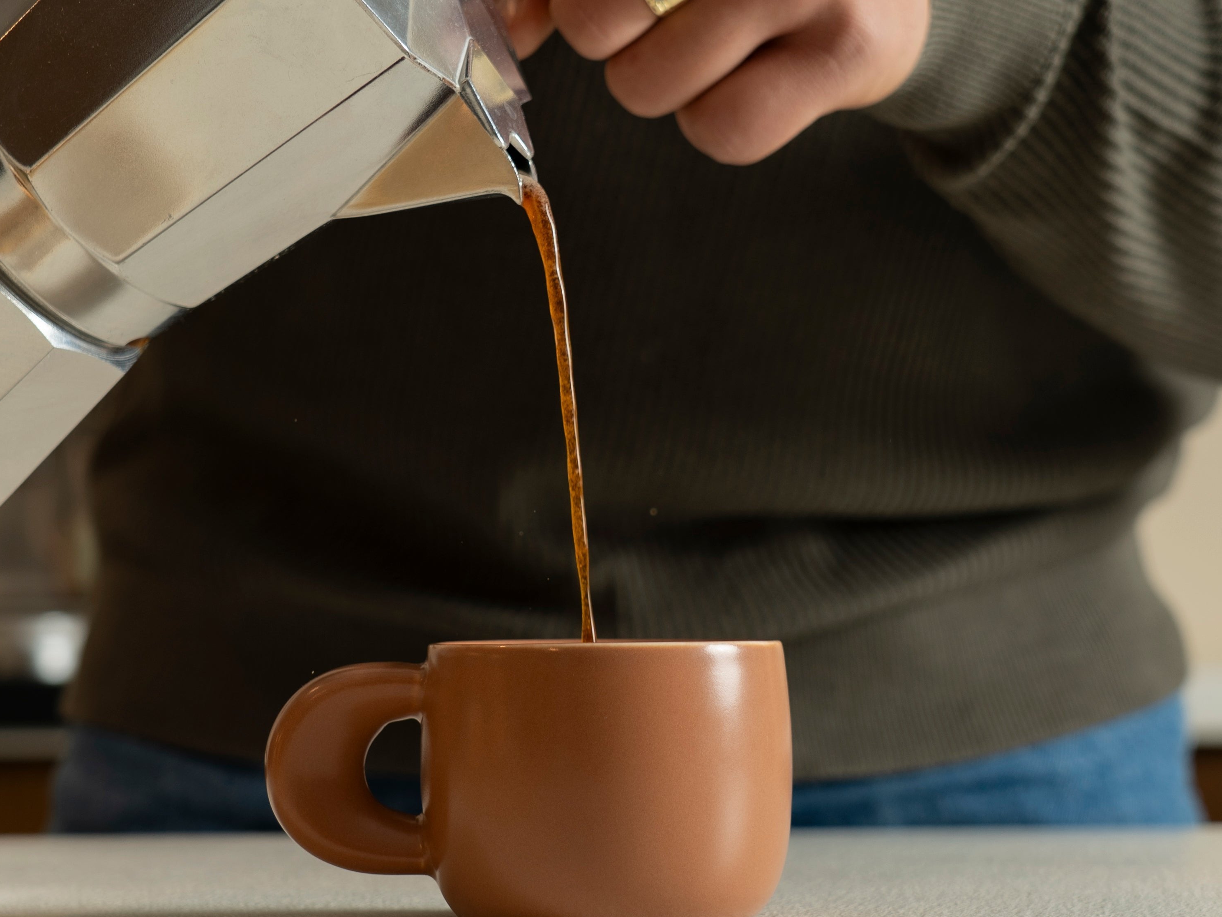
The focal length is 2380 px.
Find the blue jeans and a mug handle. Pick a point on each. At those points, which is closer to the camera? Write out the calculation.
Blue jeans: pixel (906, 798), depth ≈ 76.7 cm
Mug handle: pixel (339, 768), depth ≈ 55.7 cm
Comparison: 55.7 < 76.7
Closer: mug handle
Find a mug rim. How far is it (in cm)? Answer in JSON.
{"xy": [605, 644], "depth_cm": 52.6}
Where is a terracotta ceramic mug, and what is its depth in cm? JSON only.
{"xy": [559, 782], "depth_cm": 52.4}
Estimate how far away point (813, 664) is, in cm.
76.0
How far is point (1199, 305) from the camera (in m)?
0.72
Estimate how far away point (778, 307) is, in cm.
74.6
